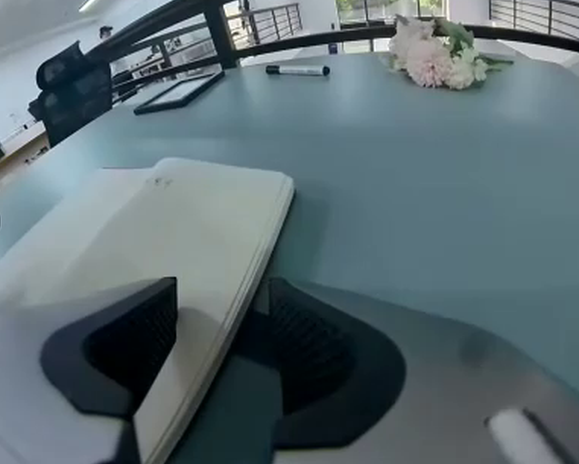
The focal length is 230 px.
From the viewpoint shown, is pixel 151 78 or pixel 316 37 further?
pixel 151 78

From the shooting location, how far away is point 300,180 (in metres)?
0.182

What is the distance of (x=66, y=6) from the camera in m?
1.706

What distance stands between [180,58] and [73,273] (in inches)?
140.01

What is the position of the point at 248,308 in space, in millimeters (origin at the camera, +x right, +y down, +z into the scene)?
(-20, 40, 120)

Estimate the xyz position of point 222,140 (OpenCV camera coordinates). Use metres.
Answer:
(-0.075, -0.104, 0.241)

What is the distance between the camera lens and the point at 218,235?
0.452 feet

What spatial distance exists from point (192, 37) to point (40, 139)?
10.710ft

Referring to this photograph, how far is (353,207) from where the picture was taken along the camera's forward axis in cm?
15.8

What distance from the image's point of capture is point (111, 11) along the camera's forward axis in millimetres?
2592

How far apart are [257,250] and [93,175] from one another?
25.2cm

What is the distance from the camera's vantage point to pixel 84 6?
2.046 metres

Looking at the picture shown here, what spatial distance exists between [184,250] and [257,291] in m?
0.050

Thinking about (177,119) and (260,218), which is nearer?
(260,218)

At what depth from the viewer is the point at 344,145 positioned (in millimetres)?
204

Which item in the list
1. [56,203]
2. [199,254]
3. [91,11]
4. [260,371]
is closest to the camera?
[260,371]

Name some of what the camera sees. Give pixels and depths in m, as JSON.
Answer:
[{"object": "pen", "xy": [297, 69], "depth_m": 0.357}]

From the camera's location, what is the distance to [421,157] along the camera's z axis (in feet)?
0.590
